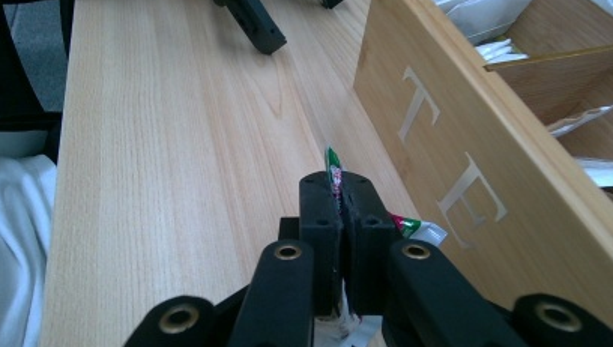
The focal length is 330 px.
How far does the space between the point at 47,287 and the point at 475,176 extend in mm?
184

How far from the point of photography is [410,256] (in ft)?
0.222

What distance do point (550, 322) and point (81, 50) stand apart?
0.288m

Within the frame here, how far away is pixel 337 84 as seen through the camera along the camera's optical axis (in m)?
0.220

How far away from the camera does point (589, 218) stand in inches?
3.40

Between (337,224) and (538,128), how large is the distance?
0.075m

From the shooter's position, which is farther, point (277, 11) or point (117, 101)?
point (277, 11)

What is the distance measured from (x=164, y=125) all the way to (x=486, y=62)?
0.553ft

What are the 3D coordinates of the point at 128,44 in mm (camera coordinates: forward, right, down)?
(235, -129, -94)

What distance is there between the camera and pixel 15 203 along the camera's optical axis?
214mm

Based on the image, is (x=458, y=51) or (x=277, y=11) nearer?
(x=458, y=51)

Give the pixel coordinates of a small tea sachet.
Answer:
(334,168)

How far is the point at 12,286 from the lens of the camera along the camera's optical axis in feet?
0.620

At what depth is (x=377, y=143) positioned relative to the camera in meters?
0.193

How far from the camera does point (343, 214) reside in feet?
0.293

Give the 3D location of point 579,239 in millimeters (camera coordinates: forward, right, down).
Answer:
(88, 74, 18)

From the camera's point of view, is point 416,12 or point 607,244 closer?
point 607,244

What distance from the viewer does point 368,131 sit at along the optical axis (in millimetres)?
198
